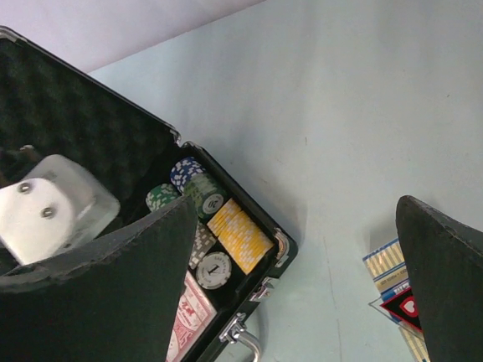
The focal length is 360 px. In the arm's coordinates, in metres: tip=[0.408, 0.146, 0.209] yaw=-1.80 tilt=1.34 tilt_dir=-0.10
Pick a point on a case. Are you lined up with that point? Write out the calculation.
Case: pixel (17, 97)
Spot straight below the gripper: (413, 265)
Offset right in the picture ≈ -0.309 m
Offset up in the picture ≈ 0.157 m
Picture right, in the arm's axes = (cos(yaw), sin(yaw)) = (cos(-1.80), sin(-1.80)) = (-0.227, -0.974)
Picture up, in the arm's axes = (-sin(yaw), cos(yaw)) = (0.974, -0.227)
Move = offset right × picture right + offset up × picture up = -0.309 × (-0.227, -0.974) + 0.157 × (0.974, -0.227) = (0.223, 0.265) m
Target = tip + move = (0.408, 0.146) + (0.223, 0.265) = (0.631, 0.411) m
Length of the move = √(0.223² + 0.265²) = 0.346 m
Lined up (within 0.02 m)? 0.346 ≥ 0.02, so no
